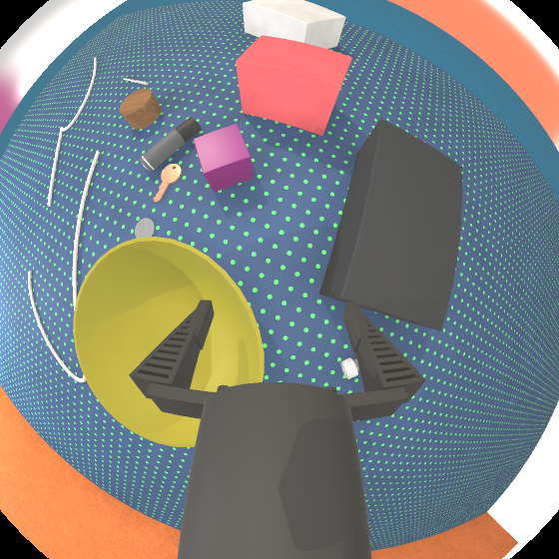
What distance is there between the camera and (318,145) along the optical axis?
8.06 inches

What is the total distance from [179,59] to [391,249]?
0.391m

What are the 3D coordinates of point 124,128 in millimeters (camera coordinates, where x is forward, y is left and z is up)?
(195, 199, 194)

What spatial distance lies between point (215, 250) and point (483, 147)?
1.472 feet

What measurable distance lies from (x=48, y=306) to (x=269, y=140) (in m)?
0.348

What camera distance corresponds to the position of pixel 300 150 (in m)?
0.204

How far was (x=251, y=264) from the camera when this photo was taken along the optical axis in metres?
0.200

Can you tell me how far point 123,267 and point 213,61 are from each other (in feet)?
0.991

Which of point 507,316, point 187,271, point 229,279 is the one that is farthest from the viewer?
point 507,316

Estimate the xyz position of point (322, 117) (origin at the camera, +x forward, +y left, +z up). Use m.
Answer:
(0.175, -0.042, 0.156)

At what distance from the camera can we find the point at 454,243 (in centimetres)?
14.4

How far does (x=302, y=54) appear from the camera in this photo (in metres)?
0.128

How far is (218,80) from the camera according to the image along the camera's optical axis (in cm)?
20.1

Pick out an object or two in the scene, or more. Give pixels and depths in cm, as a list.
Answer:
- box [398, 230]: 14.1 cm
- cylinder [140, 109]: 16.5 cm
- battery [170, 144]: 18.0 cm
- bowl [144, 314]: 18.9 cm
- cube [224, 158]: 16.0 cm
- block [290, 82]: 14.1 cm

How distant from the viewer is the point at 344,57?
0.426 feet

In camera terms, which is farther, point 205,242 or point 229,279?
point 205,242

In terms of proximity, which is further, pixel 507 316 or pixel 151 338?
pixel 507 316

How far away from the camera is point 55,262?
0.616ft
